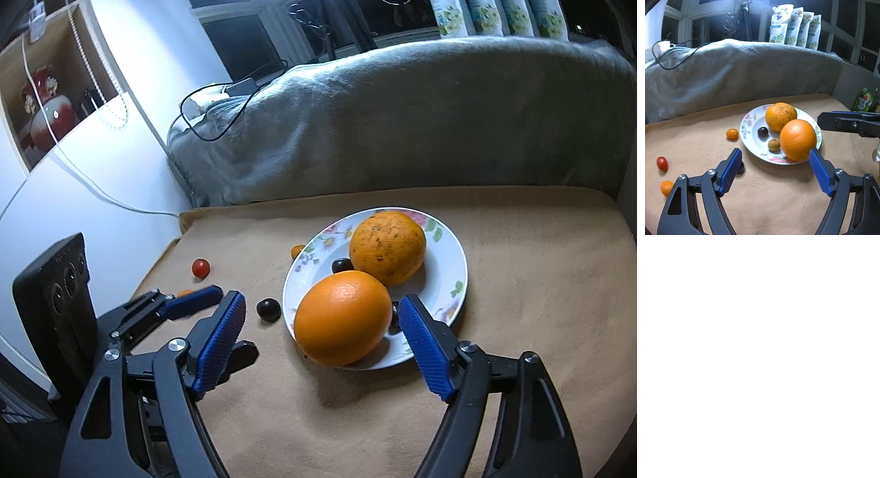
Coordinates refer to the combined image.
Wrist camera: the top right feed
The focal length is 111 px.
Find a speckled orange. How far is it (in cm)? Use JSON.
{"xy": [780, 115], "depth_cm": 22.9}
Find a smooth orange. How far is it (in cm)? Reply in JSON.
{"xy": [796, 140], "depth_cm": 15.8}
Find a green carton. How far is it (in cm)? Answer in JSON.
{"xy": [865, 101], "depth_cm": 55.7}
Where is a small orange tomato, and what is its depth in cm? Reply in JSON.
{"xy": [732, 133], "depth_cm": 22.5}
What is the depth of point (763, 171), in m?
0.185
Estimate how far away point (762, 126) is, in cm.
26.5
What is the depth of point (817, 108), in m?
0.361
